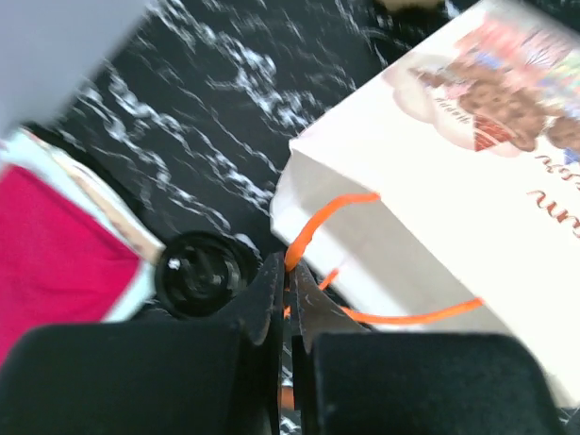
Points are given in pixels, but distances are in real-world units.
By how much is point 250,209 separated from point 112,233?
0.165 meters

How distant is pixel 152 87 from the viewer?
19.74 inches

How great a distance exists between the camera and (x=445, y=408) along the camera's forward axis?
0.030m

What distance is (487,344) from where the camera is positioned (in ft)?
0.110

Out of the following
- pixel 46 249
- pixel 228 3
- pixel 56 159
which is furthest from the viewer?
pixel 228 3

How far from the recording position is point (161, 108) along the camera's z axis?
493 millimetres

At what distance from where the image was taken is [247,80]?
47.5 cm

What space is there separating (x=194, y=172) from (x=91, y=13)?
24.4cm

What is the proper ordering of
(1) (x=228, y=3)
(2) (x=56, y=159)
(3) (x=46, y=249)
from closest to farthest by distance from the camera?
(3) (x=46, y=249) < (2) (x=56, y=159) < (1) (x=228, y=3)

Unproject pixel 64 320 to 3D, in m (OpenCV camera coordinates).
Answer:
(-0.250, 0.114, 0.407)

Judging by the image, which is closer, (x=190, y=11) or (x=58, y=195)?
(x=58, y=195)

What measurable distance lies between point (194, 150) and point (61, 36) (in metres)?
0.218

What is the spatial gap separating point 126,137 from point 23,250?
0.186 m

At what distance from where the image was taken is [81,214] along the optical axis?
436mm

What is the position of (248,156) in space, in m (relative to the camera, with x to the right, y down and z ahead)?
(-0.051, -0.076, 0.456)

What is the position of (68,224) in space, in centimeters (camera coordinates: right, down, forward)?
(-25.7, 0.8, 42.6)

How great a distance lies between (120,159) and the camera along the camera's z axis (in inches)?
19.37

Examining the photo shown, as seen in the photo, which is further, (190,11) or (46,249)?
(190,11)

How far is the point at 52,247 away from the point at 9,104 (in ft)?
0.665

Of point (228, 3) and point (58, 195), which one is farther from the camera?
point (228, 3)

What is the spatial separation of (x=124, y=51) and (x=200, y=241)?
344 mm

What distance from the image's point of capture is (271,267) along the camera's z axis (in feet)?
0.401

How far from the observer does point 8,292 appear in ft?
1.386
